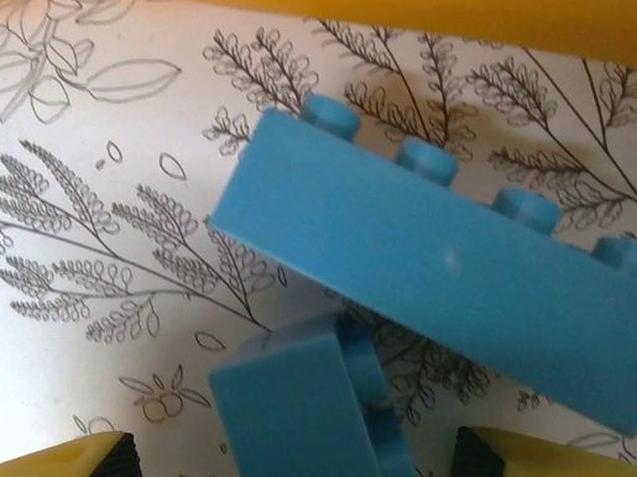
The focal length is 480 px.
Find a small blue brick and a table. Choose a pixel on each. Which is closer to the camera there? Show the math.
Small blue brick: at (313, 465), depth ≈ 6.8 cm
Table: at (40, 218), depth ≈ 10.4 cm
Comparison: 6.8 < 10.4
Closer to the camera: small blue brick
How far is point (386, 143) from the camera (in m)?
0.096
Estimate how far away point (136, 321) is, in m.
0.101
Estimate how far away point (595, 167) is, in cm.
9.1
